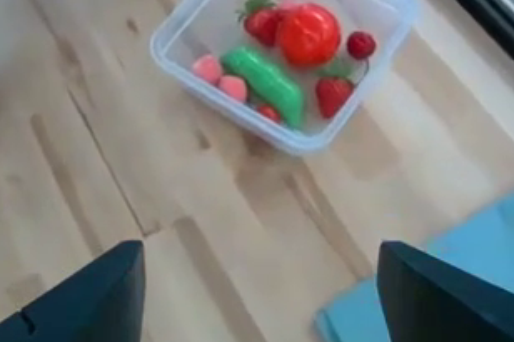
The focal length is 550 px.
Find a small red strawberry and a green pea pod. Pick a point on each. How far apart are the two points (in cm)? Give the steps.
Small red strawberry: at (257, 14), depth ≈ 48.3 cm
Green pea pod: at (247, 64), depth ≈ 46.5 cm
Difference across the image ≈ 4.9 cm
Depth difference = 48.3 − 46.5 = 1.8 cm
Total distance = √(difference across the image² + depth difference²) = √(4.9² + 1.8²) = 5.2 cm
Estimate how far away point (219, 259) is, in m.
0.426
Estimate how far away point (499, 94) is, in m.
0.471
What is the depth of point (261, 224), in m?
0.436
